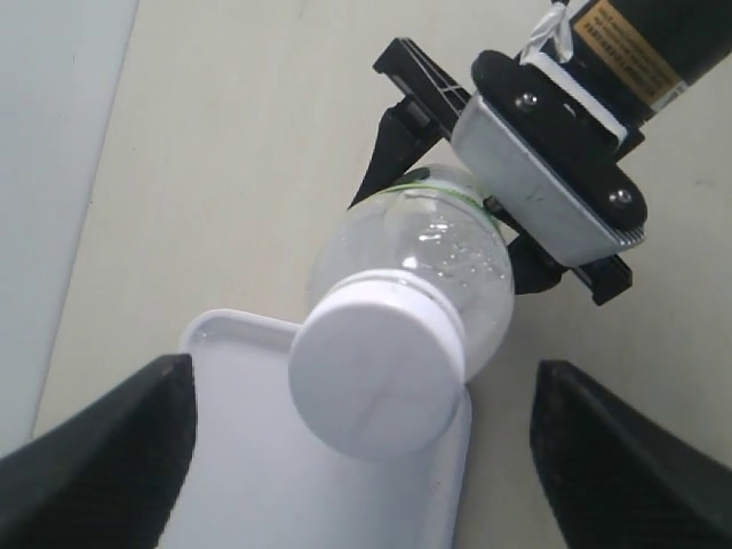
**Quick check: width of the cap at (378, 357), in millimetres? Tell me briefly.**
Width-wise, the cap at (378, 357) comes in at 39 mm.

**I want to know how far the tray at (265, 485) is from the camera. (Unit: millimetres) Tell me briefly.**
In camera coordinates, the tray at (265, 485) has a depth of 352 mm.

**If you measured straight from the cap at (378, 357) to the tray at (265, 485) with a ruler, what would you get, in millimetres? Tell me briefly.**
From the cap at (378, 357) to the tray at (265, 485) it is 268 mm.

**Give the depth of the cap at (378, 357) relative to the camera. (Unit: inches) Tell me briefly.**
The cap at (378, 357) lies at roughly 4.8 in from the camera.

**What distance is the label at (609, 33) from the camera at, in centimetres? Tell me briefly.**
The range from the camera to the label at (609, 33) is 22.3 cm.

